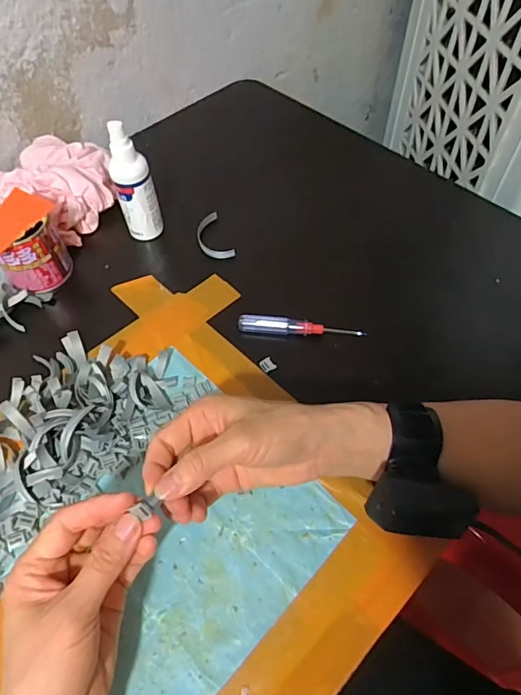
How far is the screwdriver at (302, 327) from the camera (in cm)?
45.1
